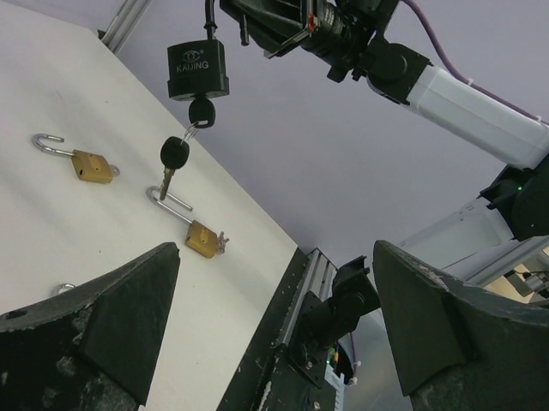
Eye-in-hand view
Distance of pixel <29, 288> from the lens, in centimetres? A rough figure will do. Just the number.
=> 29
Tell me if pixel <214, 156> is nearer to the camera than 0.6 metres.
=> Nope.
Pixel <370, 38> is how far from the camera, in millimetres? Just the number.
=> 420
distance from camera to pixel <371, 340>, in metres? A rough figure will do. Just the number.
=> 0.72
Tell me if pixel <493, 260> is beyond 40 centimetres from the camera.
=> Yep.
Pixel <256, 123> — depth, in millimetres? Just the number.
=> 812
